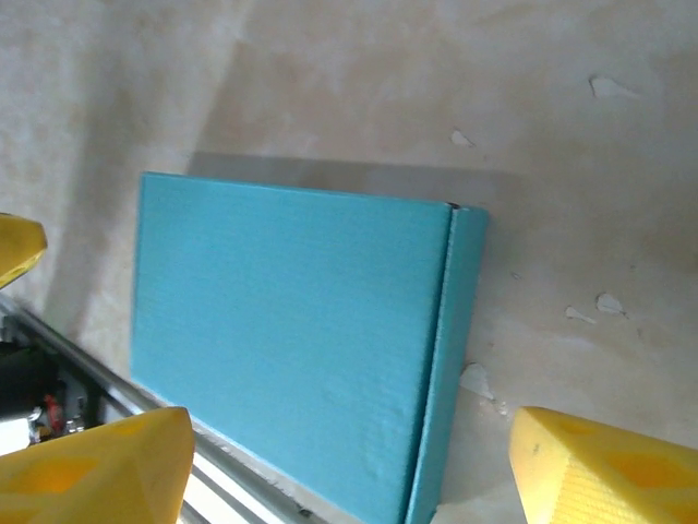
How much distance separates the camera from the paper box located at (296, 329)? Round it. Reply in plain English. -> The paper box located at (296, 329) sits about 0.18 m away.
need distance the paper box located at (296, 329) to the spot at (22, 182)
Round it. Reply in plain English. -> Looks like 0.41 m.
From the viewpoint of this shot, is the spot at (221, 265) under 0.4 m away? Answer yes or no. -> yes
